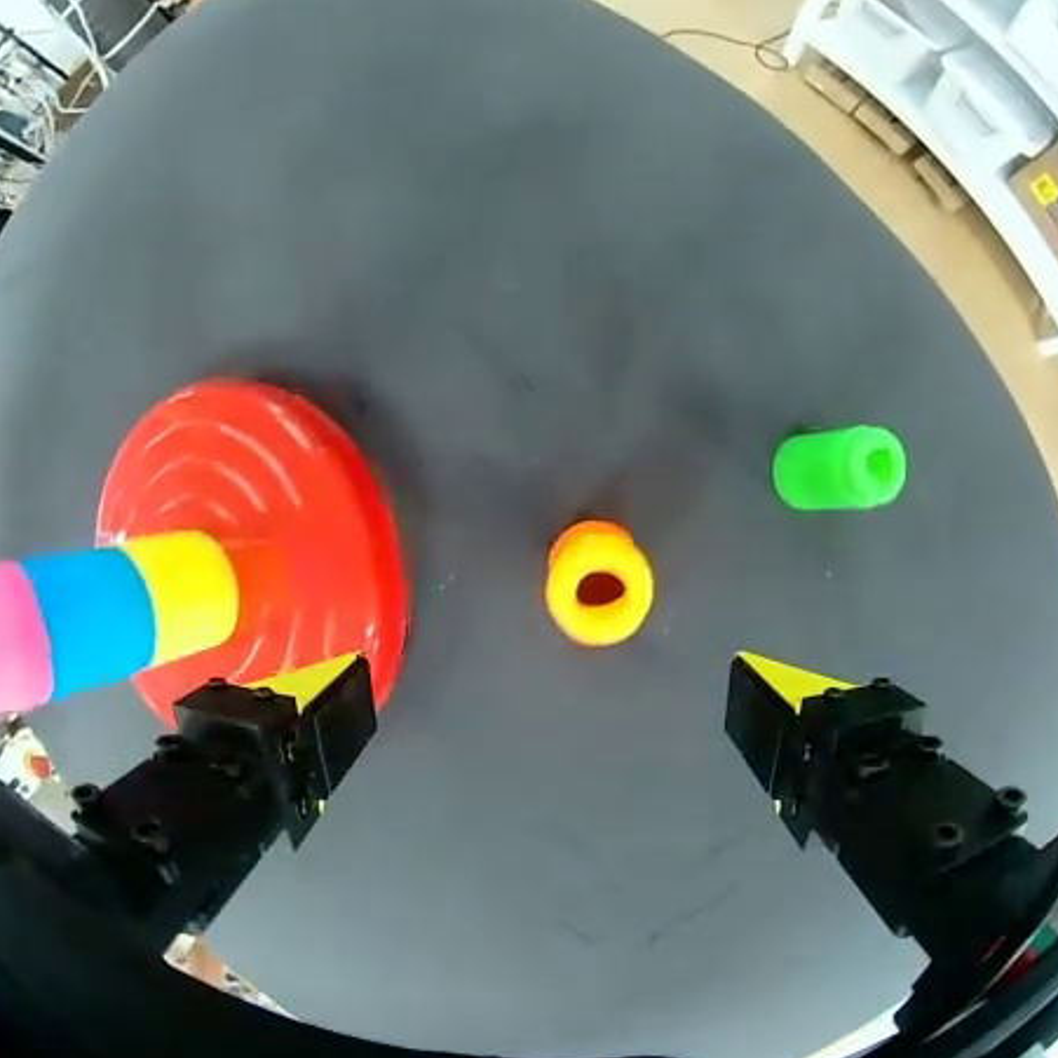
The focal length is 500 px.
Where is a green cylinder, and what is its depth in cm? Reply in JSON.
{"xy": [855, 468], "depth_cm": 12.7}
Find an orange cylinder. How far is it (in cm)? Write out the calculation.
Position in the image: (599, 592)
Edges: (547, 584), (653, 584)
Apparent size = 653 − 547 = 106 px
Real size ≈ 2.8 cm
Depth = focal length × real size ÷ apparent size = 500 × 2.8 ÷ 106 = 13.2 cm
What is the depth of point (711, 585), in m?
0.177
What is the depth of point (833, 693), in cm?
7.5
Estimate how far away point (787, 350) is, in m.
0.176
